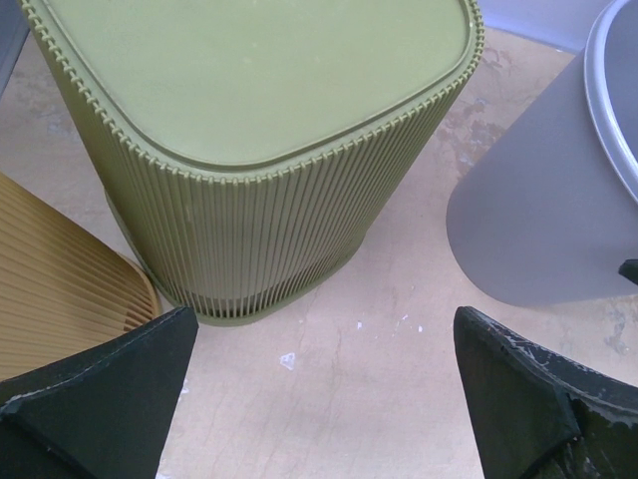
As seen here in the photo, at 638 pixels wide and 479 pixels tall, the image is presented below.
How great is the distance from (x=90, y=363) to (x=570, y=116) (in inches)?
12.98

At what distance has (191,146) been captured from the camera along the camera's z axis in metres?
0.17

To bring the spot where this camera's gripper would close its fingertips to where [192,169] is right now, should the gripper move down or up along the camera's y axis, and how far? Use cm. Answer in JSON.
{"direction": "up", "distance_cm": 5.3}

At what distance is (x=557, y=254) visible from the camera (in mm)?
358

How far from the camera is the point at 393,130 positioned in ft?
0.64

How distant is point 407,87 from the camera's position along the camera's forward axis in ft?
0.65

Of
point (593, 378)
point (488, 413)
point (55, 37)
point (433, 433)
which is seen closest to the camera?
point (593, 378)

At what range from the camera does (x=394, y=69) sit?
0.20 m

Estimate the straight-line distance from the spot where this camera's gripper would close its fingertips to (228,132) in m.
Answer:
0.08

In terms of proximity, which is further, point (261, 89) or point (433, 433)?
point (433, 433)

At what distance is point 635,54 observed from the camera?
0.35 metres

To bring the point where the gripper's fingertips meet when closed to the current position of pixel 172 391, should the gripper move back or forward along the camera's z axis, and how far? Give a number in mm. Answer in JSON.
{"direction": "back", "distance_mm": 20}

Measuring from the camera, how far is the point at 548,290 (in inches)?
16.21

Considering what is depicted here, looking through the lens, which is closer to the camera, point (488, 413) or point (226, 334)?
point (488, 413)

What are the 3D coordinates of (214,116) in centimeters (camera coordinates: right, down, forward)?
(-4.2, -5.0, 17.6)

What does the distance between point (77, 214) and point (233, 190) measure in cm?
34.5

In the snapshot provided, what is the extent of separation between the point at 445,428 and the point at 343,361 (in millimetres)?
133

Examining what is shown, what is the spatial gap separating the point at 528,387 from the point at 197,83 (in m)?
0.16

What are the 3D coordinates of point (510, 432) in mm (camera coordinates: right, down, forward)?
(45, 45, 96)

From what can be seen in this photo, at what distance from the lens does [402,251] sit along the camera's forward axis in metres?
0.50

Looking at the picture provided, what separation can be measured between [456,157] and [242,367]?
1.221 ft

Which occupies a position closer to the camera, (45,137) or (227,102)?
(227,102)

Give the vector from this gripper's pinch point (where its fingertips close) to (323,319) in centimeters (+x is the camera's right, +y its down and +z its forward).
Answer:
(0.3, 6.1, 31.5)

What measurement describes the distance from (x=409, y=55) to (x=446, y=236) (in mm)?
347

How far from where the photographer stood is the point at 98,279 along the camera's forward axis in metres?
0.28

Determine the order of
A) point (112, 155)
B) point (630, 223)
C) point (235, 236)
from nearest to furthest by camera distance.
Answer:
point (112, 155) → point (235, 236) → point (630, 223)

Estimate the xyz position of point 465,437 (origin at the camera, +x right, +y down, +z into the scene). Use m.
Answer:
(0.159, 0.215, 0.452)
